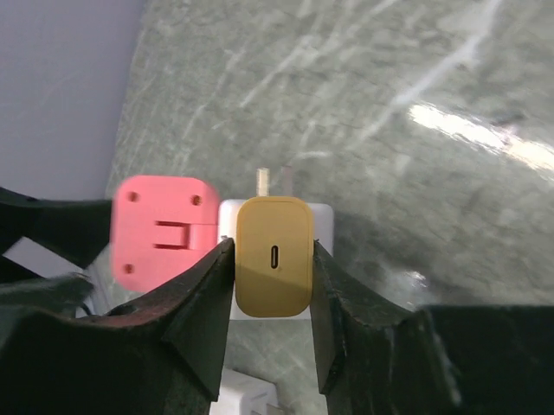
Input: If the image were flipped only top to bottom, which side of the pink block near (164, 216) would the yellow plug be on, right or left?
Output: right
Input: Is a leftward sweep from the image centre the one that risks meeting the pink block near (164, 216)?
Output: yes
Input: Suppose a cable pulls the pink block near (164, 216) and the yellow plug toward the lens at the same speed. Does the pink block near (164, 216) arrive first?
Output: no
